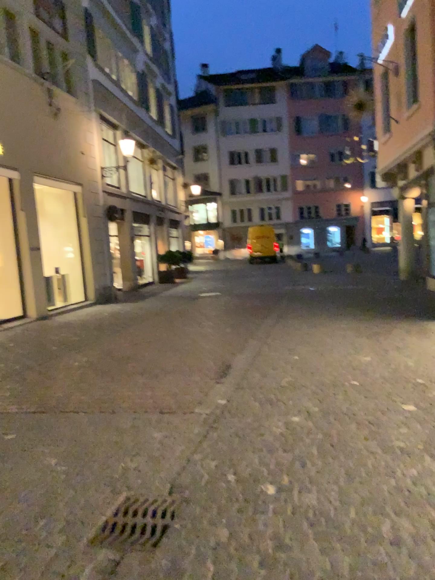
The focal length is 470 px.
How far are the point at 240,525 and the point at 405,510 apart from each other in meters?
0.81

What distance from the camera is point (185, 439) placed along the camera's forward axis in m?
3.47

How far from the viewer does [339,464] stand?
2852mm

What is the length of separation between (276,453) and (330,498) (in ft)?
2.21

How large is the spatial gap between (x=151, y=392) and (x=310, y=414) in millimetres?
1630

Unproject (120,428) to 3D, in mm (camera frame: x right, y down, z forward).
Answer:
(-768, 1151, 3775)

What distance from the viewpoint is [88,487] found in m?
2.83

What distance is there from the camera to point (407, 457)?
9.40ft

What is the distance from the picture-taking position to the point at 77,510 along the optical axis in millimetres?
2584

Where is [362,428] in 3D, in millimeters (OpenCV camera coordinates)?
(1029, 1019, 3344)

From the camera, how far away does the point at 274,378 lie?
4.65m

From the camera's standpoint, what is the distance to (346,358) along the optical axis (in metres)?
4.98

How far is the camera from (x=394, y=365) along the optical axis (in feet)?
15.2

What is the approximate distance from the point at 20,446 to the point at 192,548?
6.16 feet

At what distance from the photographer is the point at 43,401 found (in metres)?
4.58

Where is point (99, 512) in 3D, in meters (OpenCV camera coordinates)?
(-0.63, 1.23, 2.56)
